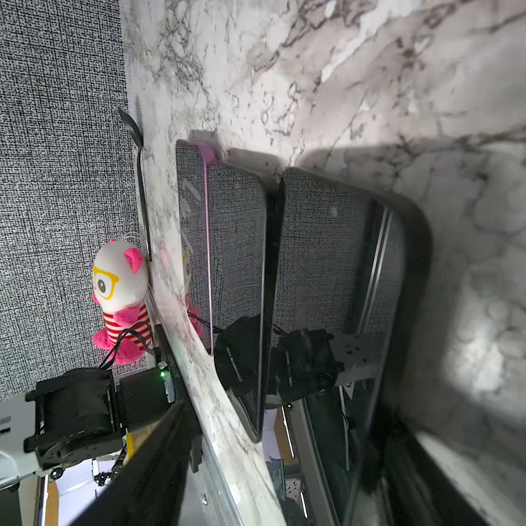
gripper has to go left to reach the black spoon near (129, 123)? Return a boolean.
True

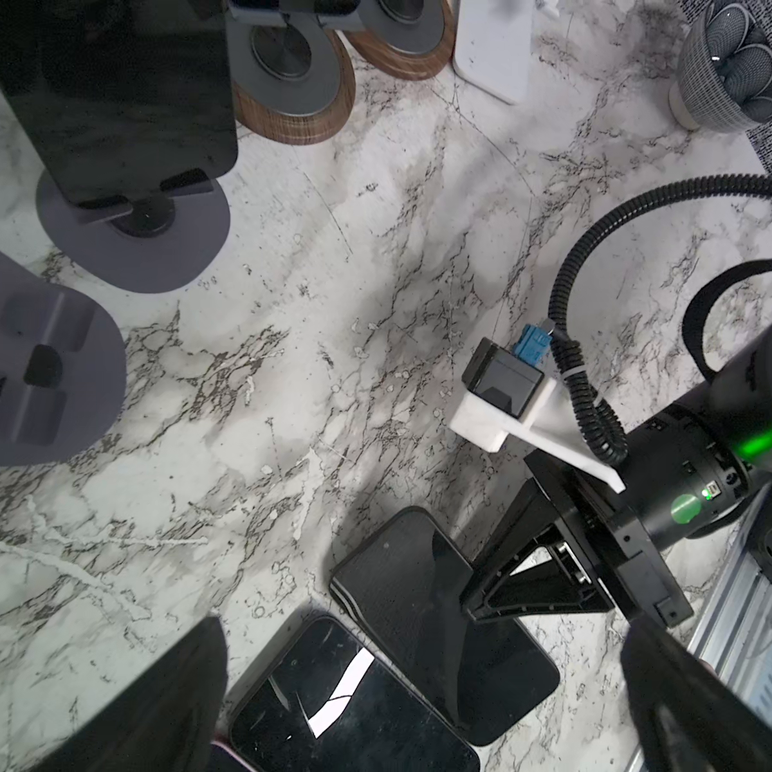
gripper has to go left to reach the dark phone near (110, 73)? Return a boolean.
True

